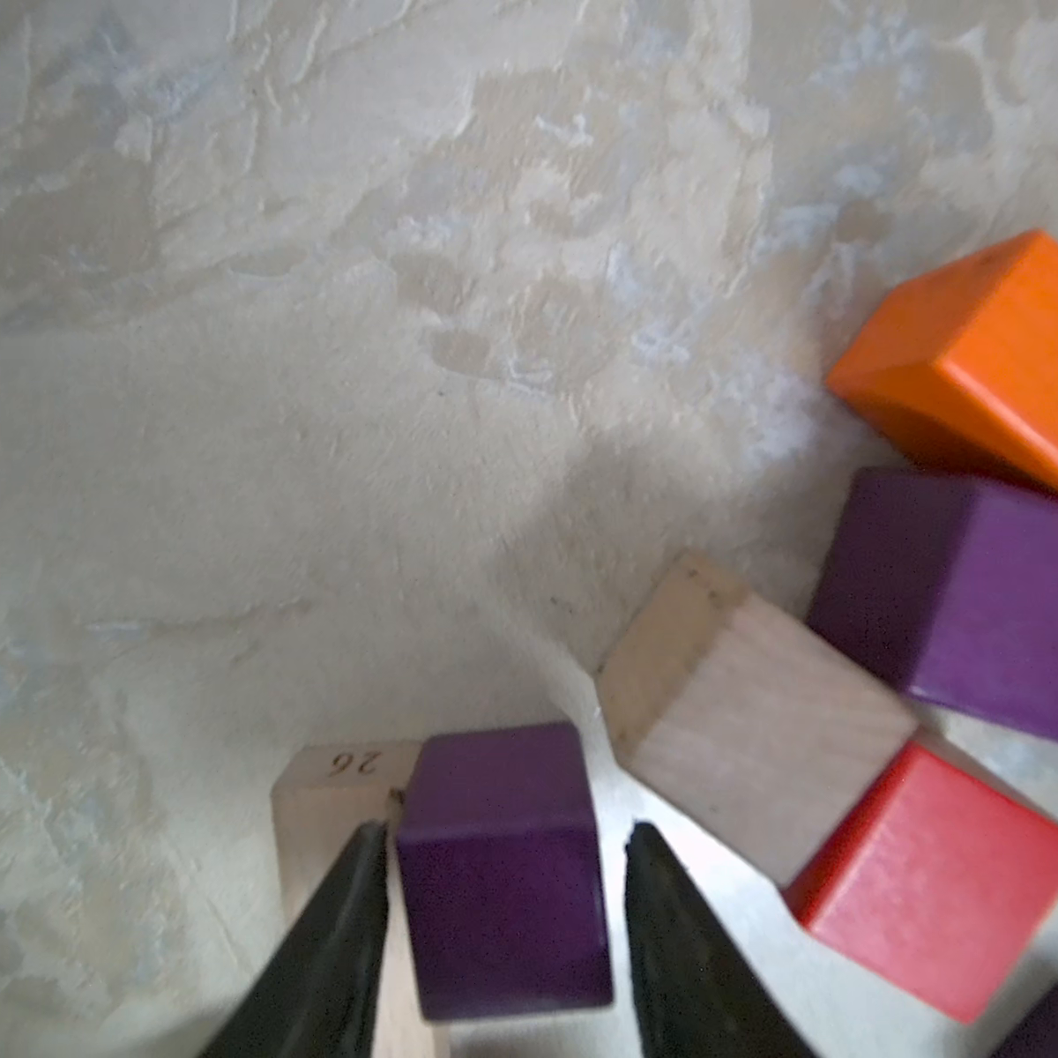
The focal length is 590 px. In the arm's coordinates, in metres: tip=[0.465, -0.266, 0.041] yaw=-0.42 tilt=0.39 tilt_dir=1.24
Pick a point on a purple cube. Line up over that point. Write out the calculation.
Purple cube: pixel (502, 871)
Going straight down, the gripper lands at: (509, 847)
Error right in the picture ≈ -0.001 m
Error up in the picture ≈ 0.005 m, after correcting for the viewing angle (in raw pixels, the point is below the landing spot)
Picture right, in the arm's axes = (cos(yaw), sin(yaw)) = (cos(-0.42), sin(-0.42)) = (0.913, -0.408)
Picture up, in the arm's axes = (-sin(yaw), cos(yaw)) = (0.408, 0.913)
Move = error right · picture right + error up · picture up = -0.001 · (0.913, -0.408) + 0.005 · (0.408, 0.913) = (0.001, 0.005) m
Target = tip + move = (0.465, -0.266) + (0.001, 0.005) = (0.466, -0.261) m
Length of the move = √(0.001² + 0.005²) = 0.005 m
Lined up already (within 0.02 m)? 0.005 < 0.02, so yes
